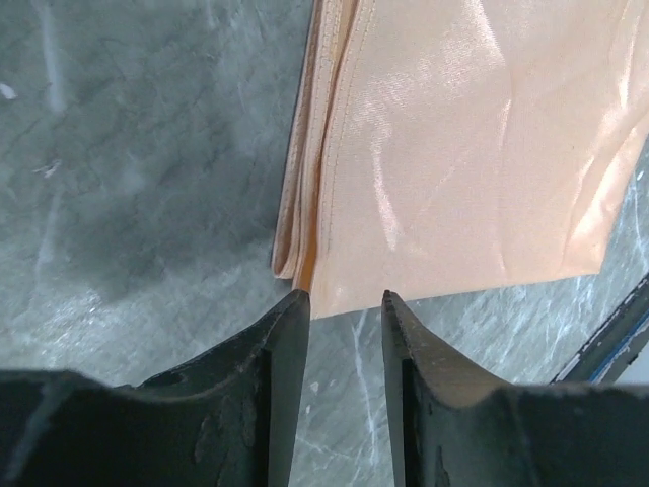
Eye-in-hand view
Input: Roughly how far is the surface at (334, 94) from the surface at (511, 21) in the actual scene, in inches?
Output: 4 inches.
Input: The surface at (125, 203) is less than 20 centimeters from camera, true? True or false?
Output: True.
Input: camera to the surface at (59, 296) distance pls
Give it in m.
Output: 0.14 meters.
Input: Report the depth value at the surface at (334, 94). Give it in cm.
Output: 16 centimeters.
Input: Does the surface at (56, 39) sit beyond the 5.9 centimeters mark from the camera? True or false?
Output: True.
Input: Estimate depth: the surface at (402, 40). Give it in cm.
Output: 16 centimeters.
